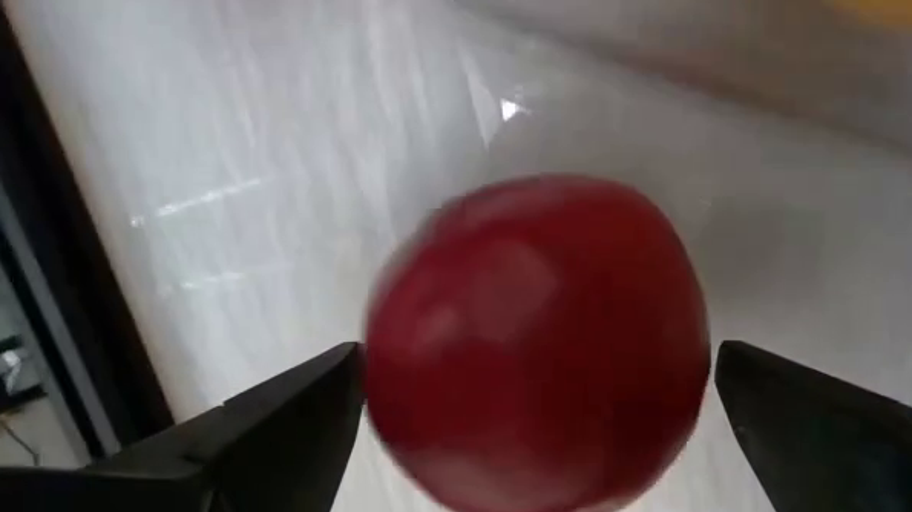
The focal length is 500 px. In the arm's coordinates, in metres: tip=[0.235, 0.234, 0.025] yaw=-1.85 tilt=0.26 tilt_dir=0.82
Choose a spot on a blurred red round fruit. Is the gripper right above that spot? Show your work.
Blurred red round fruit: pixel (537, 353)
Where the gripper would land: (541, 367)
Gap right in the image ≈ 0.003 m
Gap up in the image ≈ 0.012 m
Image right, in the arm's axes = (cos(yaw), sin(yaw)) = (cos(-1.85), sin(-1.85)) = (-0.276, -0.961)
Image up, in the arm's axes = (-sin(yaw), cos(yaw)) = (0.961, -0.276)
Move = gap right * image right + gap up * image up = 0.003 * (-0.276, -0.961) + 0.012 * (0.961, -0.276) = (0.011, -0.006) m
Goal = tip + move = (0.235, 0.234) + (0.011, -0.006) = (0.246, 0.228) m
Length of the move = sqrt(0.011^2 + (-0.006)^2) = 0.013 m
Lined up (within 0.02 m)? 0.013 < 0.02, so yes
